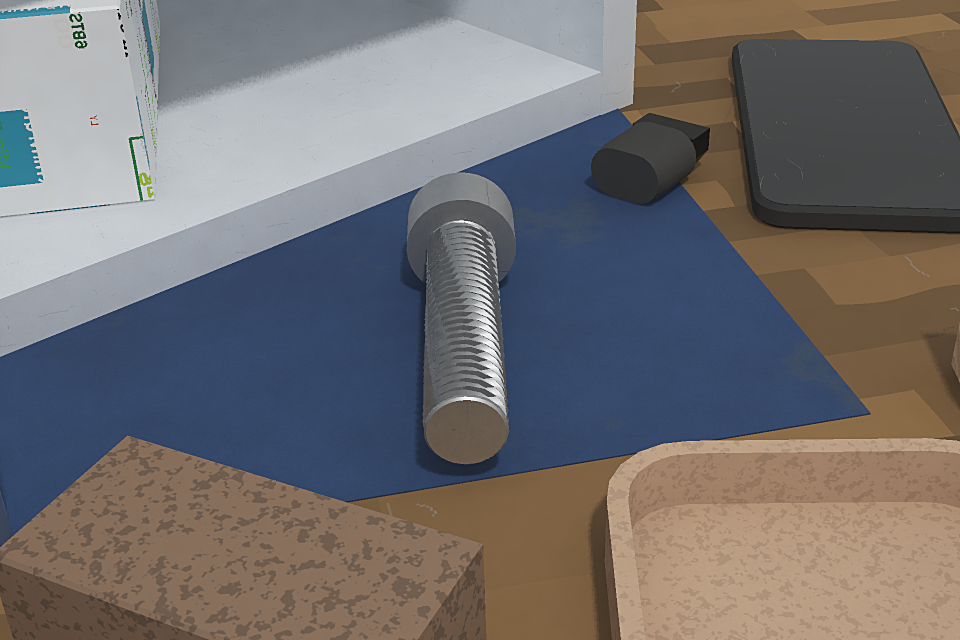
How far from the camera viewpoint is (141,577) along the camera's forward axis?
0.228 metres

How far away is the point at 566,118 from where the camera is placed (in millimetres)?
465

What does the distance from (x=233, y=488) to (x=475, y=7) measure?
1.009ft

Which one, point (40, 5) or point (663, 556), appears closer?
point (663, 556)

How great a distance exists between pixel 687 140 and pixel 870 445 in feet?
0.541

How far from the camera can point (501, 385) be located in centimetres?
29.8

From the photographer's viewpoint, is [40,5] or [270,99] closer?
[40,5]

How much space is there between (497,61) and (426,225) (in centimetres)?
14.4

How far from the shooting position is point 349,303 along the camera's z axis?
367 mm

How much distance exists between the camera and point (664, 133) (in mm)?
417

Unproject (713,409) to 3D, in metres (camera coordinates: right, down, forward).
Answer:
(0.058, 0.022, 0.319)

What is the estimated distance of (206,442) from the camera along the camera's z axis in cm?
31.3

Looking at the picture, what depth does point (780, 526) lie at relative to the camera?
278mm

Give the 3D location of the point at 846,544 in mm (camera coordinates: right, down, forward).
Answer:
(78, 48, 273)

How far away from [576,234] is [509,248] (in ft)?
0.144

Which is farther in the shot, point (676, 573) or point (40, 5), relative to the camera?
point (40, 5)

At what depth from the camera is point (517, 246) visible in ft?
1.289
